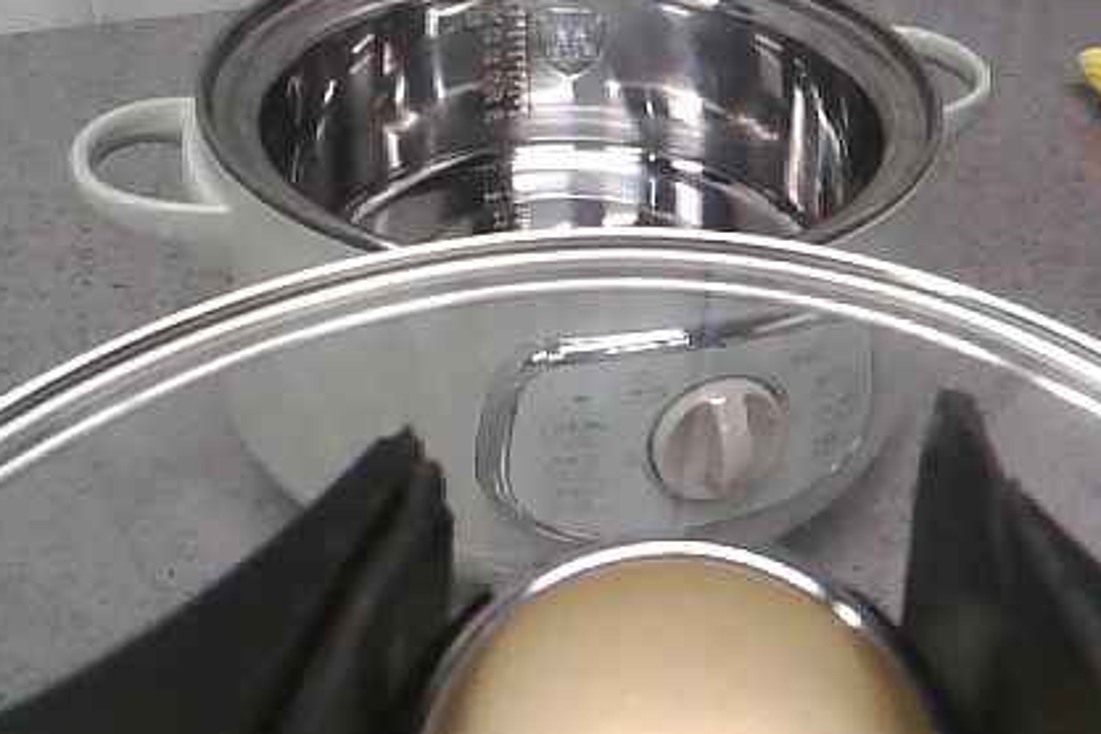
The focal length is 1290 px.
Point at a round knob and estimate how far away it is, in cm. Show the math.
Position in the image: (719, 434)
Edges: (656, 469), (782, 407)
Size in the image = sqrt((782 - 656)^2 + (469 - 407)^2) = 140 px
Actual size: about 3.8 cm
Distance from the camera = focal length * actual size / size in the image = 1290 * 3.8 / 140 = 35.0 cm
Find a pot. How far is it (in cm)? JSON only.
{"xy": [479, 85], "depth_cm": 51.2}
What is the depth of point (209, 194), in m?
0.373
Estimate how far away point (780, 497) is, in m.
0.375
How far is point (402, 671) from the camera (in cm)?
10.2
